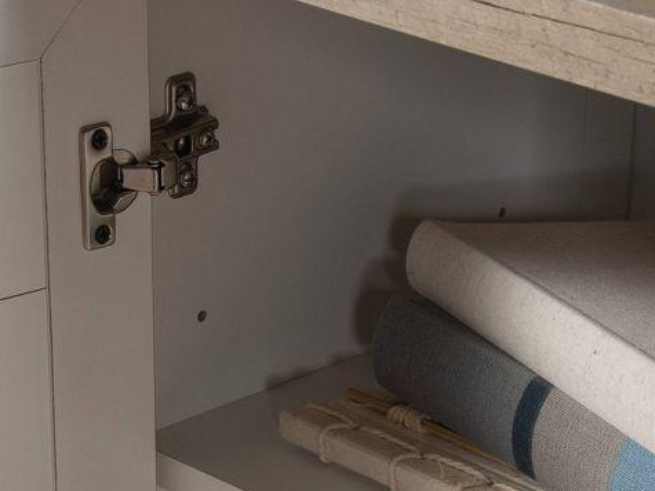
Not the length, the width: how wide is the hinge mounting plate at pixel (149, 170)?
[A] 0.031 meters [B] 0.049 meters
B
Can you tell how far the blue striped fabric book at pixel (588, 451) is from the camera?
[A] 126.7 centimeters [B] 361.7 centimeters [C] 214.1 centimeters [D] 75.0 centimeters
A
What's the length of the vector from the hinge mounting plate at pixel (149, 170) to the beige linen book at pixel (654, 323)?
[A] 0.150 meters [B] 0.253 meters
B
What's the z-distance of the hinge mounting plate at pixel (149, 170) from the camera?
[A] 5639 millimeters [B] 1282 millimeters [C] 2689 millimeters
B
